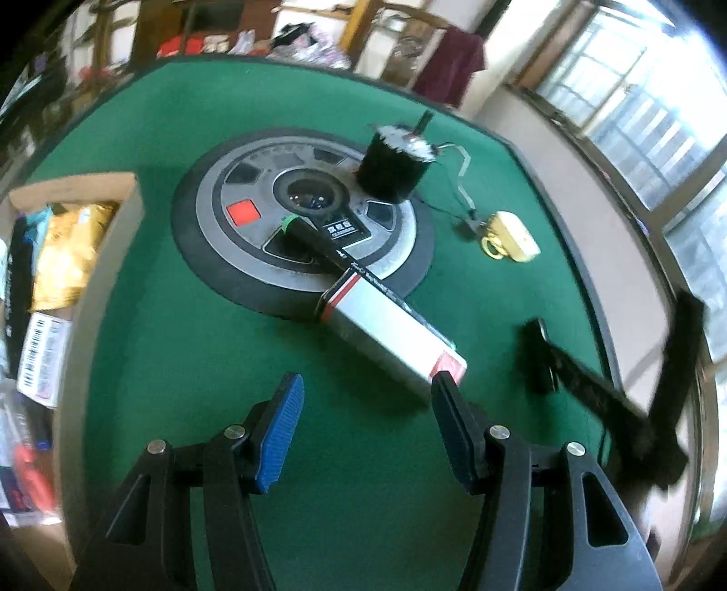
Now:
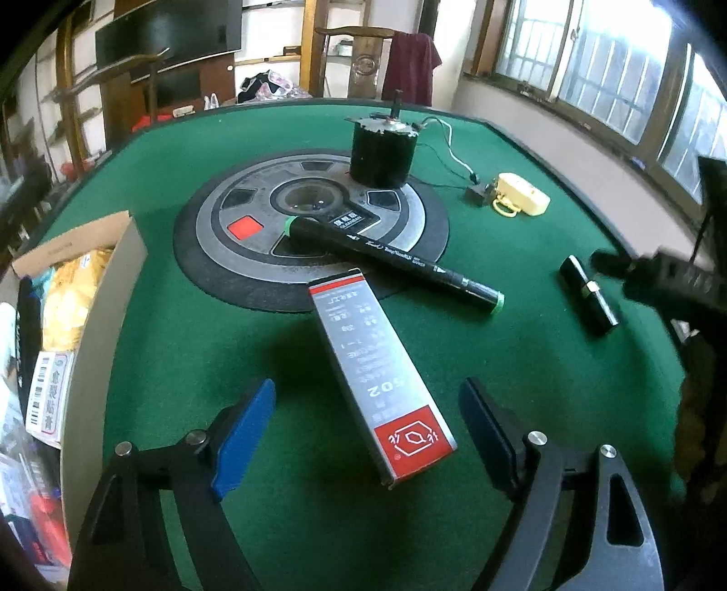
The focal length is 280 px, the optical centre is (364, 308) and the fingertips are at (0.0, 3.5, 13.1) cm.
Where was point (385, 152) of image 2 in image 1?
[396, 170]
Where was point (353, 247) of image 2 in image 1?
[338, 263]
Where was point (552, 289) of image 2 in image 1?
[509, 342]
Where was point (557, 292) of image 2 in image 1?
[513, 346]
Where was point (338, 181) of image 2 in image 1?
[343, 182]
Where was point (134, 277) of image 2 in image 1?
[128, 242]
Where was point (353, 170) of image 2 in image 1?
[361, 173]
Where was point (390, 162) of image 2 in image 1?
[398, 178]
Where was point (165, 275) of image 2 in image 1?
[159, 247]
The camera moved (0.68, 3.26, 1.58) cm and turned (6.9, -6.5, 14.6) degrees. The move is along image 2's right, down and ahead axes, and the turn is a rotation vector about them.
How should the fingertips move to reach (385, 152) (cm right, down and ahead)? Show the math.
In image 1: (396, 170)
Lens distortion: too large to triangulate
Estimated depth ≈ 20.2 cm
Right of the camera ≈ 1.8 cm
Down from the camera ≈ -12.7 cm
Offset = (right, down, depth) - fingertips = (1.8, -12.7, 20.2) - (0.0, 3.5, 13.1) = (1.8, -16.2, 7.1) cm
Between the fingers? no
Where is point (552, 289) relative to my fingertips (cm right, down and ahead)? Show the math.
In image 1: (509, 342)
Lens distortion: noticeable, but triangulation still works here
Without the rotation = (509, 342) rotated by (-6.9, 6.5, -14.6) degrees = (563, 335)
Disparity in y = 335 - 289 = 46 px
Pixels from centre = 335 - 308 = 27 px
Depth = (focal length * move down - pixels from centre * move ahead) / disparity = (280 * 3.26 - 27 * 1.58) / 46 = (912.8 - 42.66) / 46 = 870.14 / 46 = 18.9 cm
Right of the camera ≈ 15.2 cm
Down from the camera ≈ -1.6 cm
Offset = (right, down, depth) - fingertips = (15.2, -1.6, 18.9) - (0.0, 3.5, 13.1) = (15.2, -5.1, 5.8) cm
Between the fingers? no
